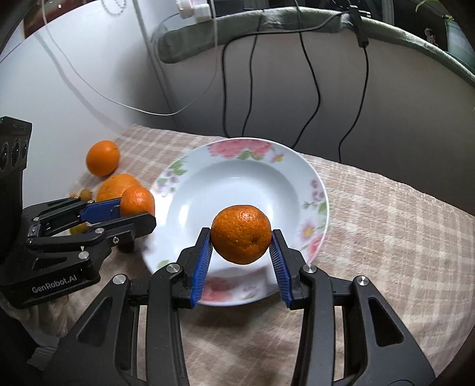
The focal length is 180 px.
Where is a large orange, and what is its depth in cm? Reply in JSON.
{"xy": [241, 233], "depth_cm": 10.0}
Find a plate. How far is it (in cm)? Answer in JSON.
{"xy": [261, 173], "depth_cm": 19.9}
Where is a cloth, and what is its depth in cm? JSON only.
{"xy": [391, 233], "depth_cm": 13.7}
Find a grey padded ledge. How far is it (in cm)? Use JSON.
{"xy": [175, 46], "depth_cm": 31.2}
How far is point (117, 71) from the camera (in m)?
0.306
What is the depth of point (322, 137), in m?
0.332
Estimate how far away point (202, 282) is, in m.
0.081
